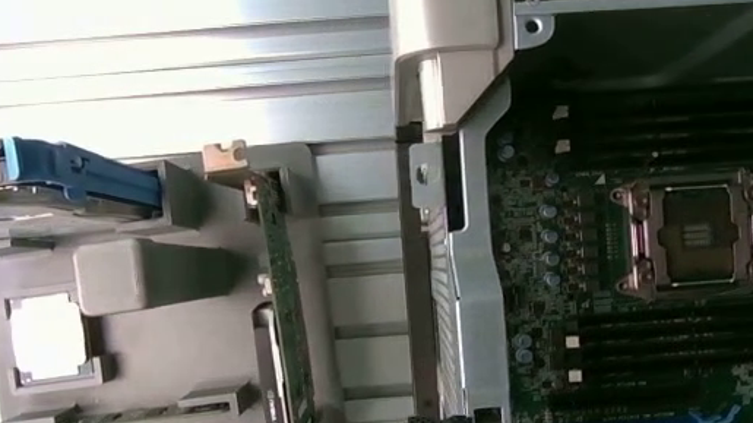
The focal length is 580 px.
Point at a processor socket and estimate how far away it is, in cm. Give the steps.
Location: (695, 224)
Opposite edges: (689, 176), (697, 296)
Apparent size = sqrt((697 - 689)^2 + (296 - 176)^2) = 120 px
Actual size: about 7.4 cm
Depth = focal length * actual size / apparent size = 580 * 7.4 / 120 = 35.8 cm
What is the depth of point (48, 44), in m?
0.37
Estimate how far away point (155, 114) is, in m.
0.37
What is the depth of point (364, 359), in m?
0.37
